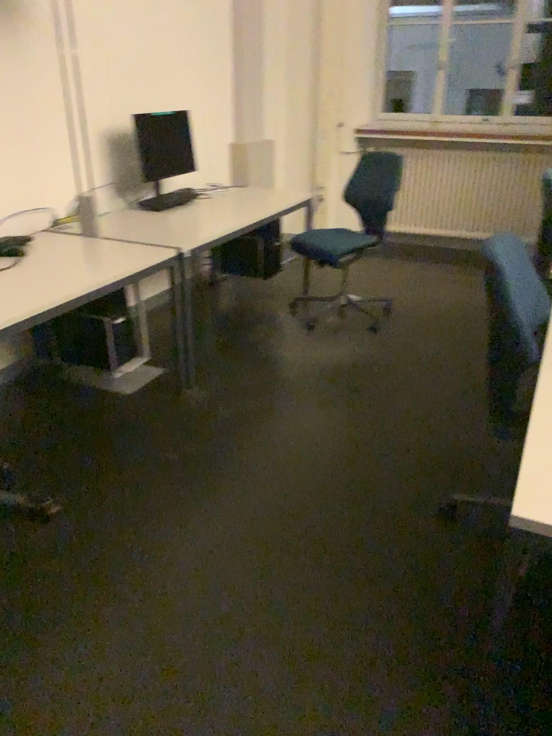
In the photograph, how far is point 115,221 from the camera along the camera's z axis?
3170 millimetres

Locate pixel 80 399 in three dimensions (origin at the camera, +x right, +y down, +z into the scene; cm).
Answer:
(-95, 19, 298)

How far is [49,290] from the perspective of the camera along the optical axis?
2.23 metres

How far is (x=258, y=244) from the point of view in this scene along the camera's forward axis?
4.20 m

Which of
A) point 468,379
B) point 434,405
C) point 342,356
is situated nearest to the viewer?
point 434,405

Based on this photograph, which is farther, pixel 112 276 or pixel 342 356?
pixel 342 356

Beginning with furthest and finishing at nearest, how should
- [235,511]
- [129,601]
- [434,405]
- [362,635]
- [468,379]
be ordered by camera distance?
[468,379], [434,405], [235,511], [129,601], [362,635]

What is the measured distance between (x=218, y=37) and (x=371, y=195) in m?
1.78

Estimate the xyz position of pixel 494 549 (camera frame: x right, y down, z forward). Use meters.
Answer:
(0.72, 0.62, 1.99)

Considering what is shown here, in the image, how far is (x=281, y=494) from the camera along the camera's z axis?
7.59ft

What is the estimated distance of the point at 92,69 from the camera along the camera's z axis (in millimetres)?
3326

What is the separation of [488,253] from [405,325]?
2043mm

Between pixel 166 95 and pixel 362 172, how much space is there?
1360 mm

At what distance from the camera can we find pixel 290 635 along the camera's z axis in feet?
5.64

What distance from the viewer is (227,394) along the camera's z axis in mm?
3031

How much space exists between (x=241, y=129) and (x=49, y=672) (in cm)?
415

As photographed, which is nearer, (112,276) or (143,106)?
(112,276)

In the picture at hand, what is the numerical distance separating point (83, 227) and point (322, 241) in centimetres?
162

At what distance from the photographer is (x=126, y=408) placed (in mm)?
2895

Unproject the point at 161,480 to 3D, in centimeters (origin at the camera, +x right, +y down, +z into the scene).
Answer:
(-44, 47, 238)

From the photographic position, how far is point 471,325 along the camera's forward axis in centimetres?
387

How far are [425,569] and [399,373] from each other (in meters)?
1.45
